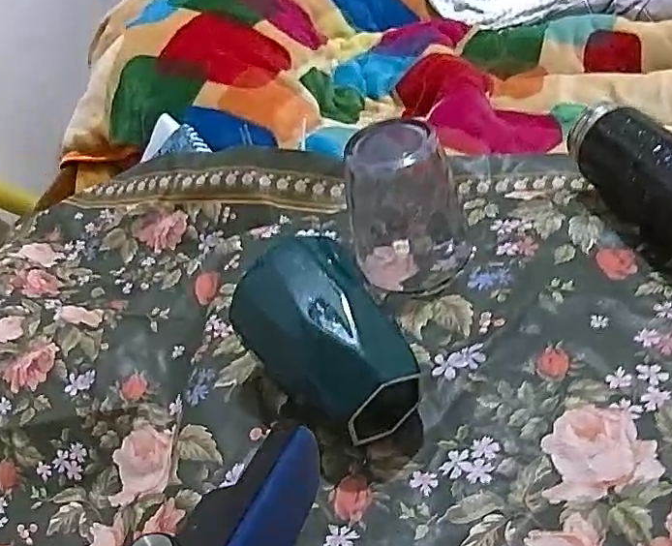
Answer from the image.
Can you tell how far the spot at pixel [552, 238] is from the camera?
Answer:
35.4 cm.
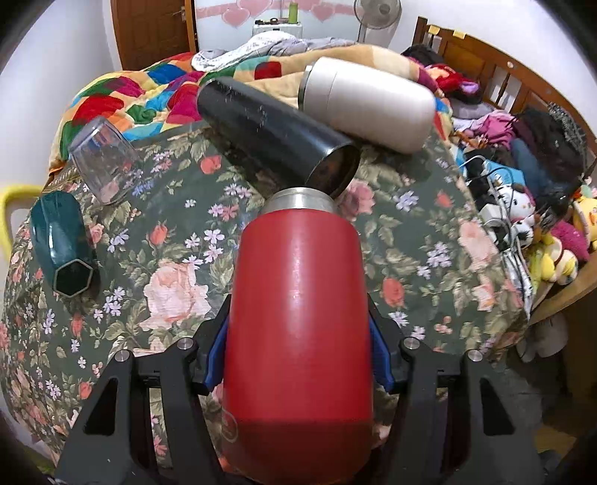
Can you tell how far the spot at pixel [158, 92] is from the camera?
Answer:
53.7 cm.
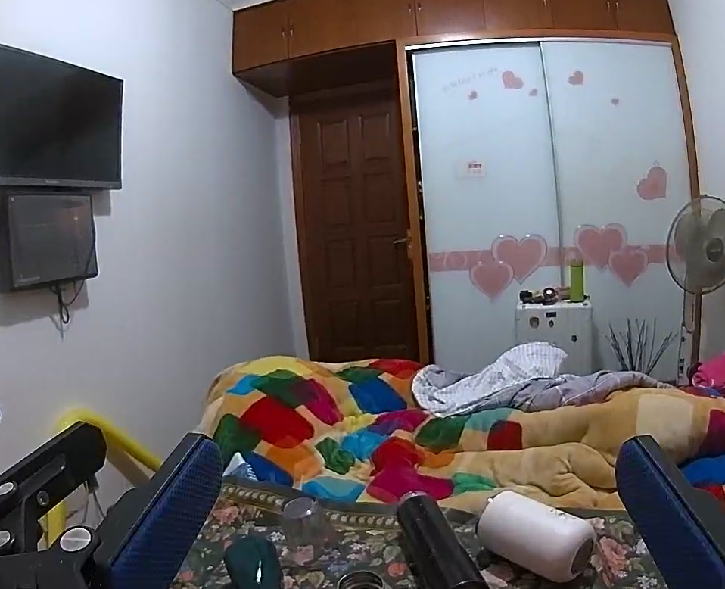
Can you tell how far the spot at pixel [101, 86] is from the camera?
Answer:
139.9 cm.
